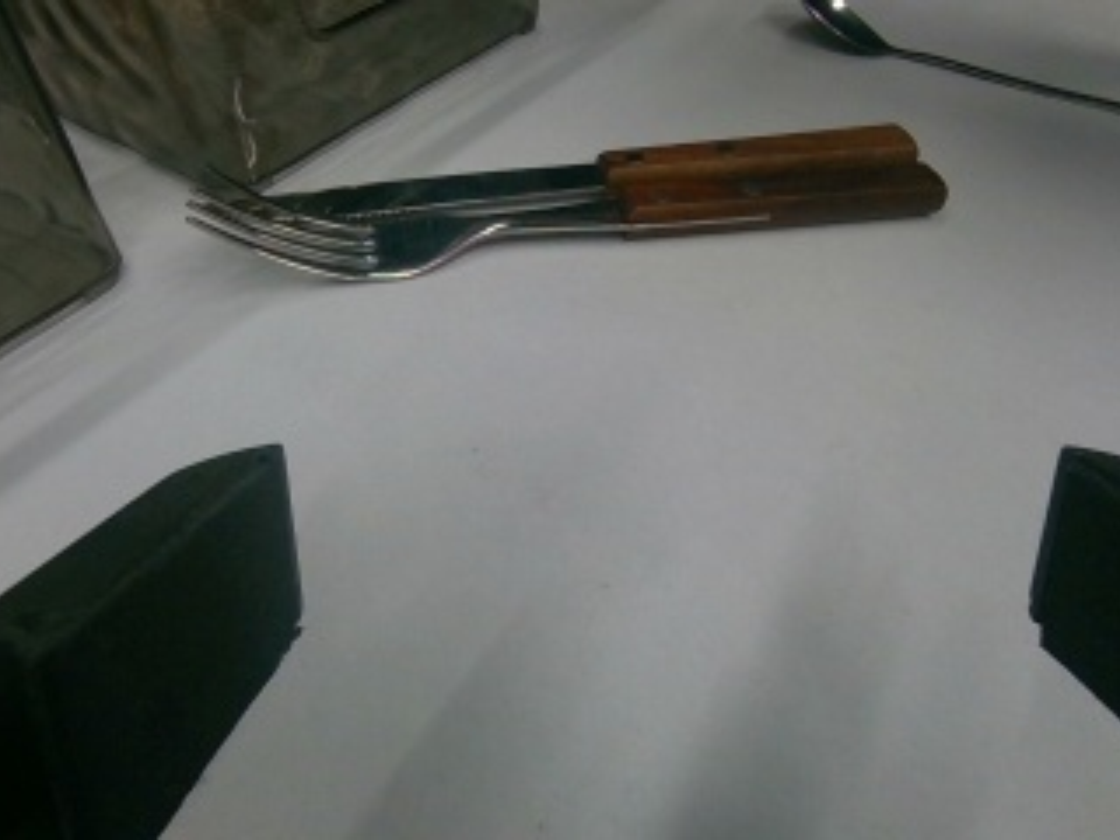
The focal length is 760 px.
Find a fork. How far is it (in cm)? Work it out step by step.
Location: (379, 250)
Edge pixels: (222, 235), (932, 210)
Size in pixels = √((932 - 222)² + (235 - 210)²) = 710 px
Real size ≈ 19.6 cm
Depth = focal length × real size / size in pixels = 760 × 19.6 / 710 = 21.0 cm
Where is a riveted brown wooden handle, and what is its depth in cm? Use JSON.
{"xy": [876, 145], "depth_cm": 22.5}
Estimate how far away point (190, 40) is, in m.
0.176
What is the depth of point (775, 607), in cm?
14.3
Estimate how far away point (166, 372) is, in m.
0.165
